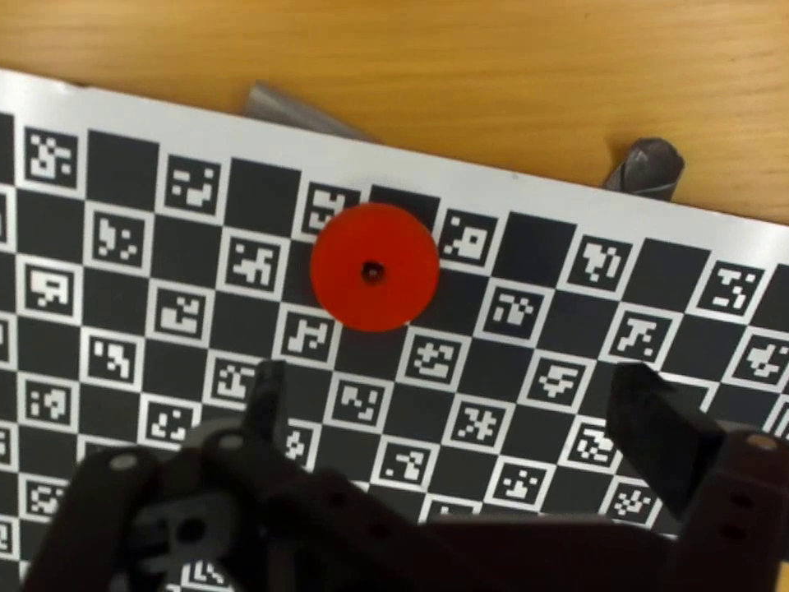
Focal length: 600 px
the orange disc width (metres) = 0.035
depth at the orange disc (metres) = 0.166
